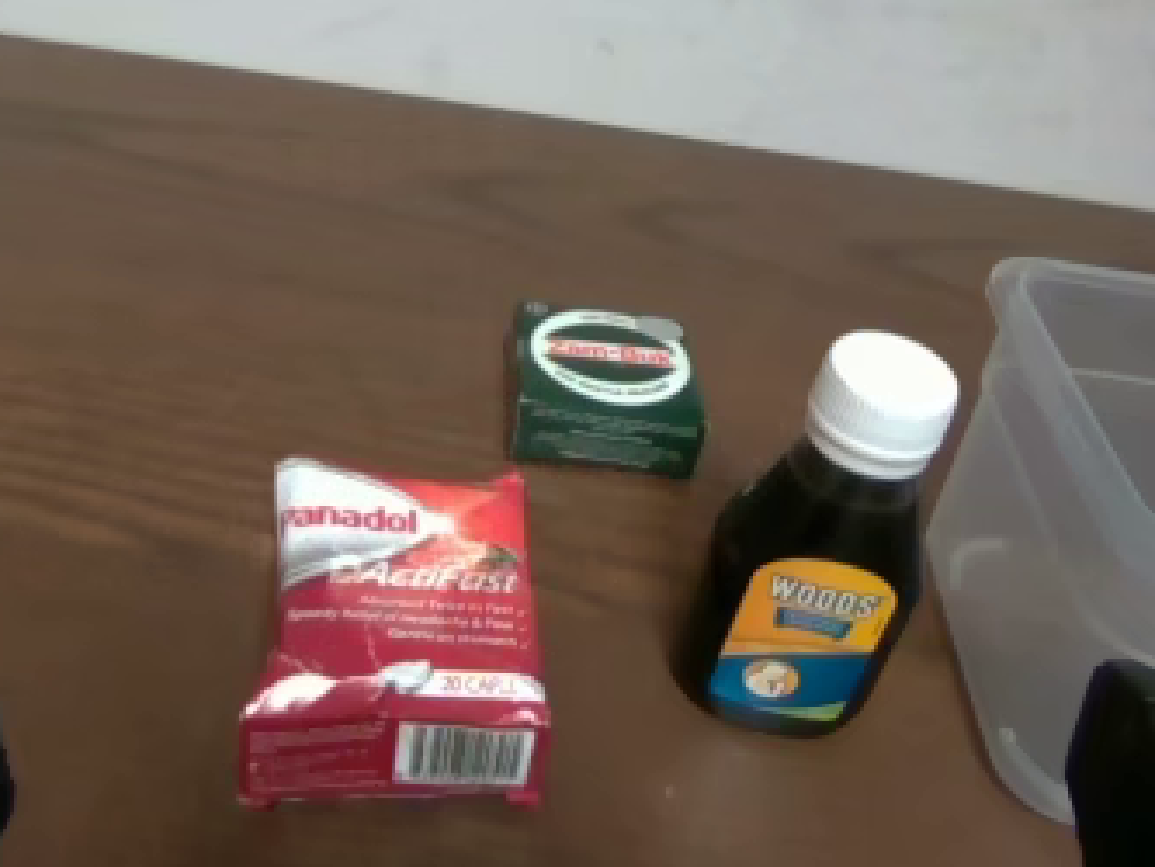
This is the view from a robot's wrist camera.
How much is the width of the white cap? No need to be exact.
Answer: 28 mm.
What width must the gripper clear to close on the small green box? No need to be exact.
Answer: 62 mm.
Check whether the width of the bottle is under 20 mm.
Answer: Nope.
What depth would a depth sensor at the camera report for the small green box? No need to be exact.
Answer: 368 mm.
